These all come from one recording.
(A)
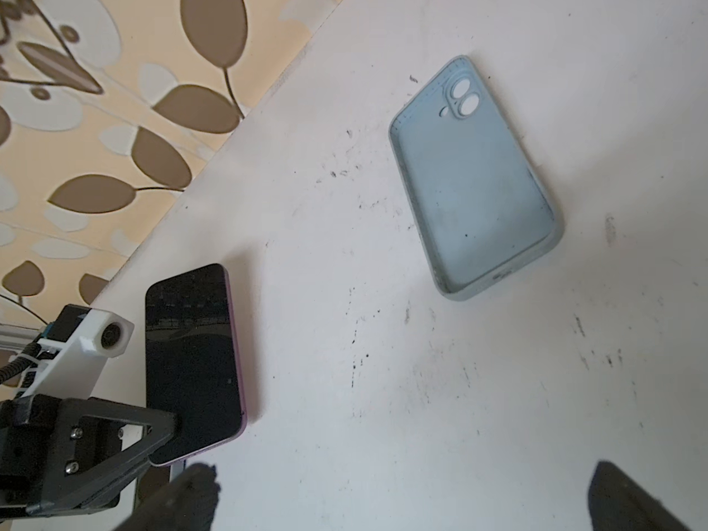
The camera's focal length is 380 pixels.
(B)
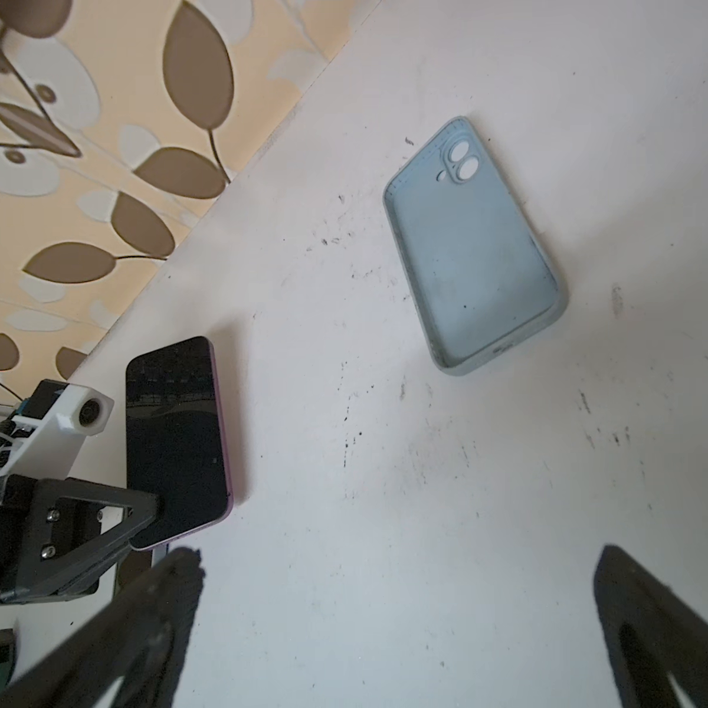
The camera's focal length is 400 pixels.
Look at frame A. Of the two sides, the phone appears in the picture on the left.
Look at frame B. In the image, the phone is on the left.
